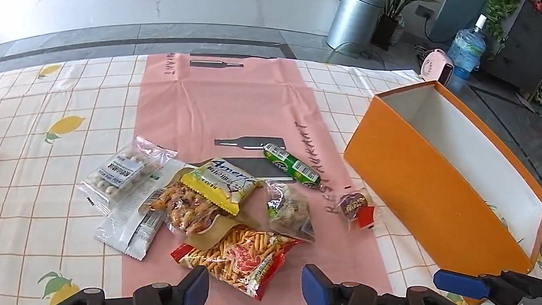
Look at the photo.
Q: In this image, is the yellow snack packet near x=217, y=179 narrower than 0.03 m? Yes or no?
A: No.
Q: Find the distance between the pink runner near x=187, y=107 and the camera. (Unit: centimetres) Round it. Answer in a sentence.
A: Relative to the camera, the pink runner near x=187, y=107 sits at a depth of 45 cm.
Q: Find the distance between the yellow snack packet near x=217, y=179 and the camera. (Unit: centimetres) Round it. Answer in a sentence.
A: The yellow snack packet near x=217, y=179 is at a depth of 34 cm.
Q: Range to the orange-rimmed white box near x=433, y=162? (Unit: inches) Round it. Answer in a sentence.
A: The camera is separated from the orange-rimmed white box near x=433, y=162 by 13 in.
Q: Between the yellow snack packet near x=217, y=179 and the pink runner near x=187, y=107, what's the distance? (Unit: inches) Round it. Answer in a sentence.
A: A straight line from the yellow snack packet near x=217, y=179 to the pink runner near x=187, y=107 would be 7 in long.
